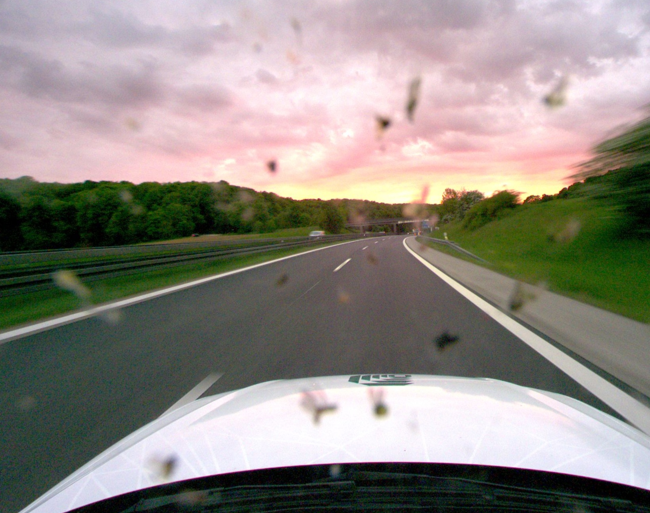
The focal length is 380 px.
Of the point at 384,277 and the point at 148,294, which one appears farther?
the point at 384,277

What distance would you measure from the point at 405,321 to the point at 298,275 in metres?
7.74

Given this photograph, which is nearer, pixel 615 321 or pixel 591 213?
pixel 615 321

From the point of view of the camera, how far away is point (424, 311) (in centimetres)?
714

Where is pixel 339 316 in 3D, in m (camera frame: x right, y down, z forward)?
(0.30, 1.05, 7.03)

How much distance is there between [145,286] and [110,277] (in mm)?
1422

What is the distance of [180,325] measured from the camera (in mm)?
6819

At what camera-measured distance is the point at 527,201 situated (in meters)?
36.0

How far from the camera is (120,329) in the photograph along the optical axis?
679 centimetres

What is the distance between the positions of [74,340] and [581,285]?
9863 mm

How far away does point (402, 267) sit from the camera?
52.1 feet

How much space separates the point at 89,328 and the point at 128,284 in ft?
15.1

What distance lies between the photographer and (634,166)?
1124 cm

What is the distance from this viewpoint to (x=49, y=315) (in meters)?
7.84

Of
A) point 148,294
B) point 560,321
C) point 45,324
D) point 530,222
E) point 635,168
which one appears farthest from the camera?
point 530,222

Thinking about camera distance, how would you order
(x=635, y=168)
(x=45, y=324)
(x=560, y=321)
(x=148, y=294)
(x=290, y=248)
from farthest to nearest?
(x=290, y=248)
(x=635, y=168)
(x=148, y=294)
(x=45, y=324)
(x=560, y=321)

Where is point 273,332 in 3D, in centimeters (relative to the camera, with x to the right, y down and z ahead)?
(-73, 112, 605)

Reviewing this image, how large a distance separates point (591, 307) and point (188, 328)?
7.18 meters

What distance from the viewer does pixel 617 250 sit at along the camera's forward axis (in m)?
11.9

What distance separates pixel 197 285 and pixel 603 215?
17.9 metres

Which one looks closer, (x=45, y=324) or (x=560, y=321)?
(x=560, y=321)

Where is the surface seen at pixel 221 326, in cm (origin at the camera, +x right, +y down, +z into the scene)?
(-162, 110, 664)

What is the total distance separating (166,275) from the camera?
13434mm
